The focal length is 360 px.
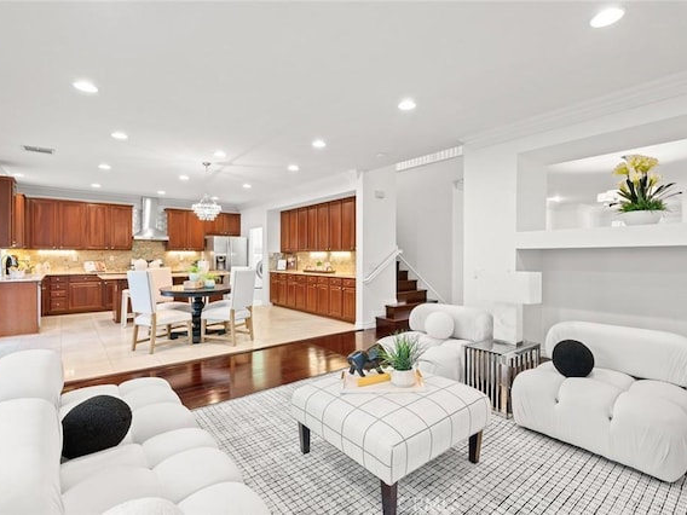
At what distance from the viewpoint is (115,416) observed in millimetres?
1600

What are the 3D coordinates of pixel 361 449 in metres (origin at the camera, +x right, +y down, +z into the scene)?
(0.09, 0.98, 1.84)

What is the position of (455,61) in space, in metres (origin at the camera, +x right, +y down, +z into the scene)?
(0.84, -1.47, 2.70)

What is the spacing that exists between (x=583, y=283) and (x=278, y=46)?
3.93m

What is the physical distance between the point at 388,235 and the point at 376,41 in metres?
4.53

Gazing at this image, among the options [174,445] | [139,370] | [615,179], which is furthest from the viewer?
[615,179]

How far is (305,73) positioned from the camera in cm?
290

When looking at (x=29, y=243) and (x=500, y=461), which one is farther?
(x=29, y=243)

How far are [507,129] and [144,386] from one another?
13.7 feet

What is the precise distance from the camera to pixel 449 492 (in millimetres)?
1983

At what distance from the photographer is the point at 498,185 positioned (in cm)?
414

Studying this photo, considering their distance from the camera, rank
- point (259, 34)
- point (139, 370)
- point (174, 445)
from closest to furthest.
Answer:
point (174, 445), point (259, 34), point (139, 370)

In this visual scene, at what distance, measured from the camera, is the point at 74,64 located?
2.77 m

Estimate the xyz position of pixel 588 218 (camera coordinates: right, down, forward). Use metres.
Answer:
(6.88, -1.11, 10.02)

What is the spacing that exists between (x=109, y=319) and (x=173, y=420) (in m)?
6.47

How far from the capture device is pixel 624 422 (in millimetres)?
2112

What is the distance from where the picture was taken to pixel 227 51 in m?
2.59

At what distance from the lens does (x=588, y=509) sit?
184cm

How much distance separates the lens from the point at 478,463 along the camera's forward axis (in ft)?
7.37

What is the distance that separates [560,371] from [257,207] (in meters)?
8.38

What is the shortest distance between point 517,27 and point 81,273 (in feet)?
30.0

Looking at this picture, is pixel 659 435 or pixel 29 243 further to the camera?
pixel 29 243

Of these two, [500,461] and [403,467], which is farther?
[500,461]
